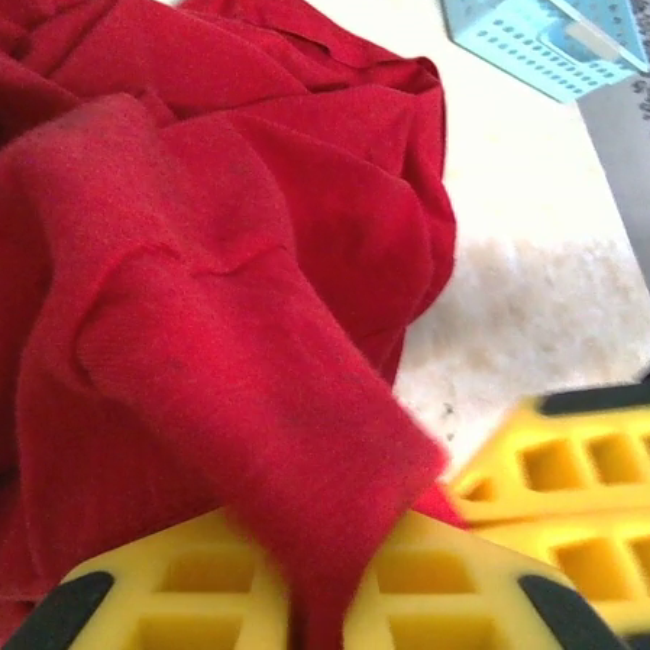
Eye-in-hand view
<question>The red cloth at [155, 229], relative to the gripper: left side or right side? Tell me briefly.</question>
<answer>I'd say left.</answer>
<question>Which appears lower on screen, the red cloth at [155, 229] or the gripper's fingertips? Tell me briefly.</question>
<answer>The gripper's fingertips are lower in the picture.</answer>
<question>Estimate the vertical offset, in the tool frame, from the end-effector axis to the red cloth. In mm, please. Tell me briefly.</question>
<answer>43 mm up.</answer>
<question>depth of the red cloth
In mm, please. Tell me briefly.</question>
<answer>The camera is 92 mm from the red cloth.</answer>
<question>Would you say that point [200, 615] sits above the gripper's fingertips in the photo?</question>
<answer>No.</answer>
